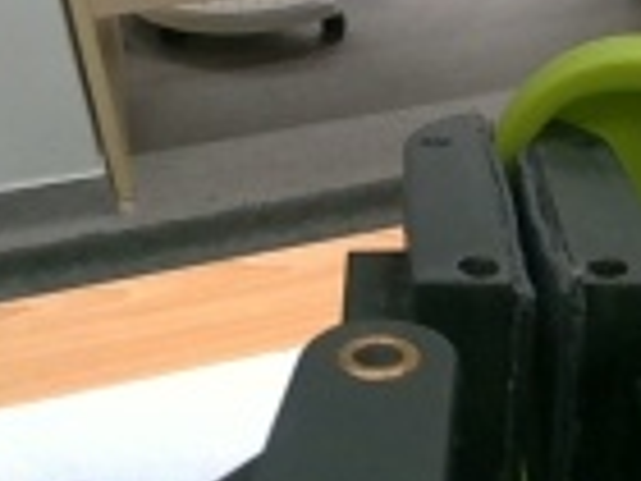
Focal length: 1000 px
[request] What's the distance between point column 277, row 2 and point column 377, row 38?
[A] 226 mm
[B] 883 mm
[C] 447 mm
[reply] [A]
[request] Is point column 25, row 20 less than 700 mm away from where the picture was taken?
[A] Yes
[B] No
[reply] [B]
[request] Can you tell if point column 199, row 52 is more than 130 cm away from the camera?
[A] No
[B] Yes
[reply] [B]
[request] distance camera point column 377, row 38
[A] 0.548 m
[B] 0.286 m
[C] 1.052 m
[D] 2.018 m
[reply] [D]
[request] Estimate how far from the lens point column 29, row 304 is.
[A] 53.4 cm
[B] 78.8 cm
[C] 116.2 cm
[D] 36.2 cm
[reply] [A]
